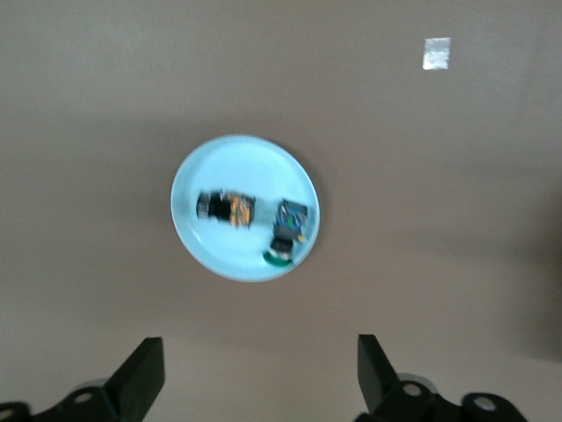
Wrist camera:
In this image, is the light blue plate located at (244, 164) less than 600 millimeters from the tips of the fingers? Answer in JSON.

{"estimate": true}

